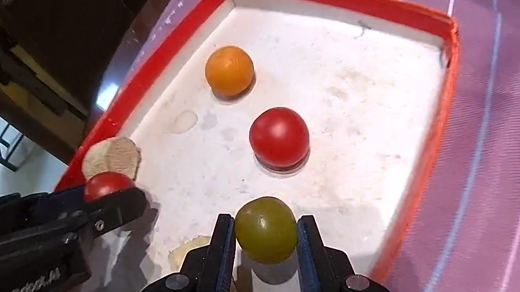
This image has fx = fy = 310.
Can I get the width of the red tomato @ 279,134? The true width of the red tomato @ 279,134 is 3.1 centimeters.
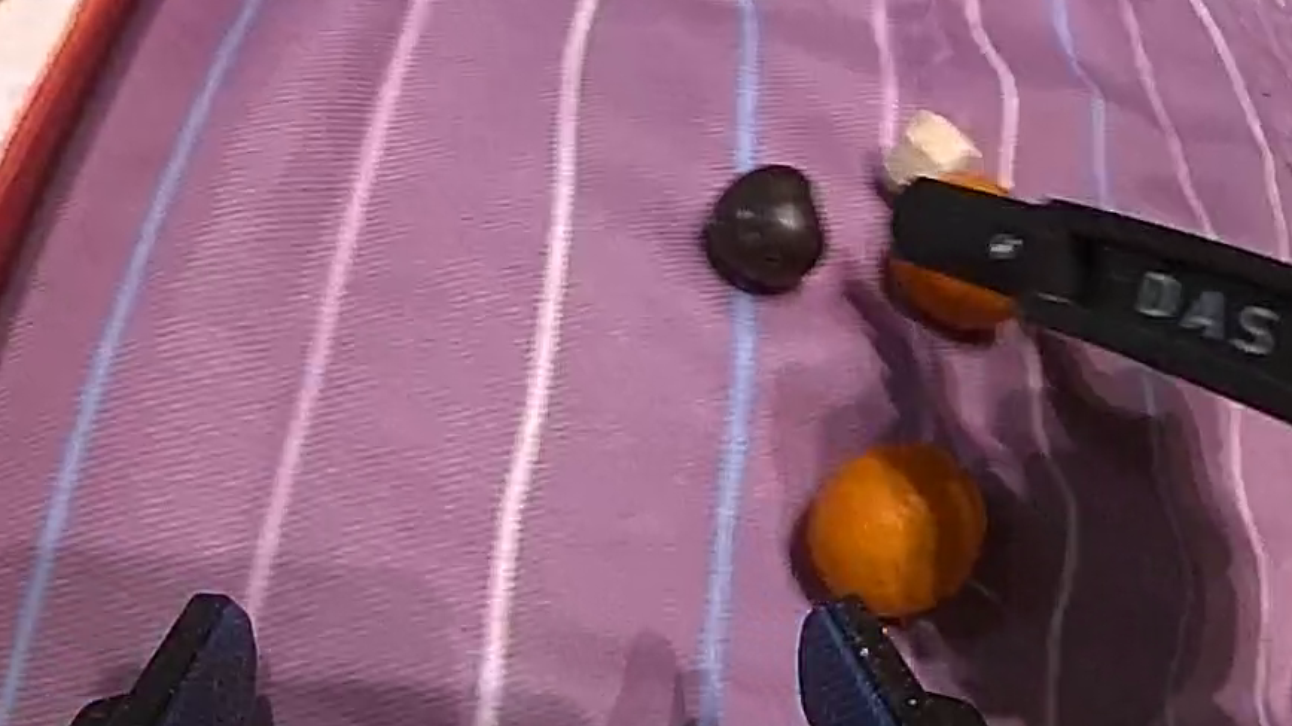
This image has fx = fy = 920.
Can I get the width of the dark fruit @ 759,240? The true width of the dark fruit @ 759,240 is 2.6 centimeters.
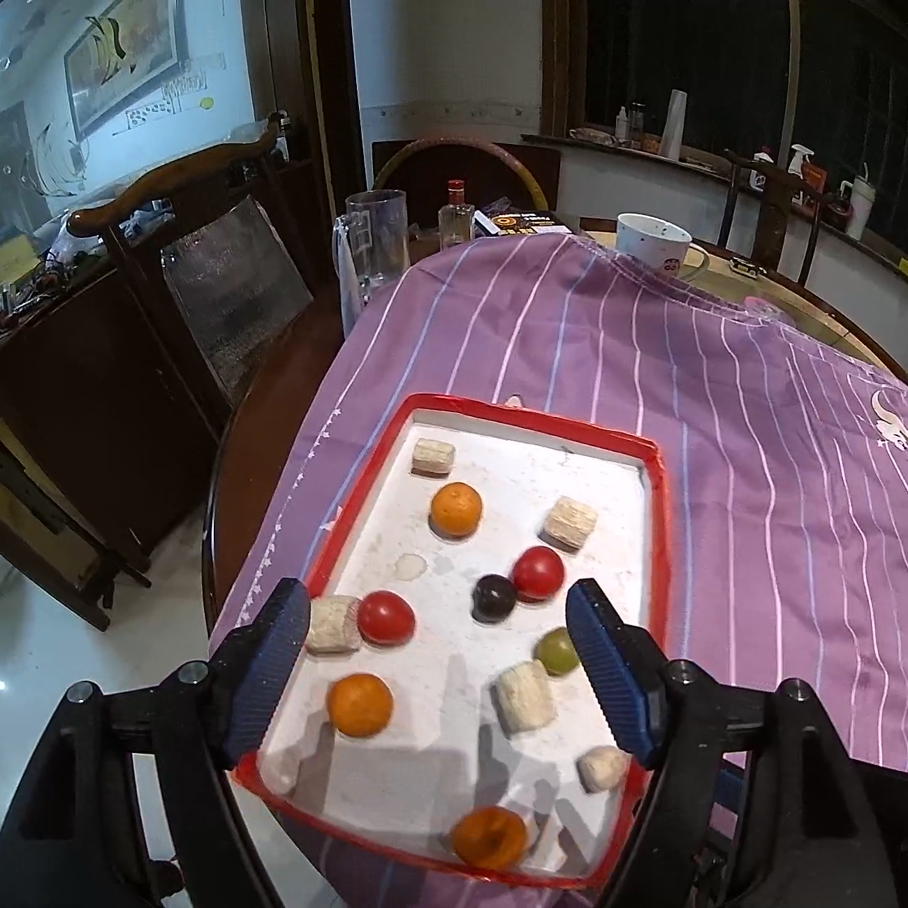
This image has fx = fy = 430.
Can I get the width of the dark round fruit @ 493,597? The true width of the dark round fruit @ 493,597 is 2.6 centimeters.
